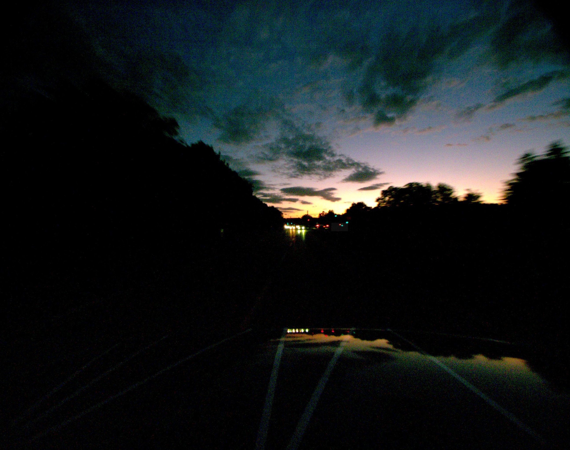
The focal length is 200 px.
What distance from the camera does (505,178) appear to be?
95.7 feet

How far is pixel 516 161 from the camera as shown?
2598cm

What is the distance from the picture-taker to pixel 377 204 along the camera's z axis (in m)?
59.6

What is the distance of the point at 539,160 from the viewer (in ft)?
78.0

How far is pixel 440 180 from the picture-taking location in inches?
1916

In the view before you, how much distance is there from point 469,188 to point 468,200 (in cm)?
264

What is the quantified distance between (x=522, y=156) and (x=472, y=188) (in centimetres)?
1846

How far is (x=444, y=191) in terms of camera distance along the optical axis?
4714 centimetres

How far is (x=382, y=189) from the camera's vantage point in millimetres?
59853

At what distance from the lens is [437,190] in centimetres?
4972

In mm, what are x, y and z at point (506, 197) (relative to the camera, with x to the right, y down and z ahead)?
(34766, -4689, 31583)

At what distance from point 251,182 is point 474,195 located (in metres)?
55.4

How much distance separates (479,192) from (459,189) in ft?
12.6

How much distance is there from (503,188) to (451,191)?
45.7 ft

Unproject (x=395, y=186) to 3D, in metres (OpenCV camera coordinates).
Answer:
(31.19, -11.69, 57.32)

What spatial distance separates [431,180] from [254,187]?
49355 mm

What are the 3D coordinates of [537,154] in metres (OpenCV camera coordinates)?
(31.19, -9.04, 24.85)

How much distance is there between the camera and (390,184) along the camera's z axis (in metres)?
60.0
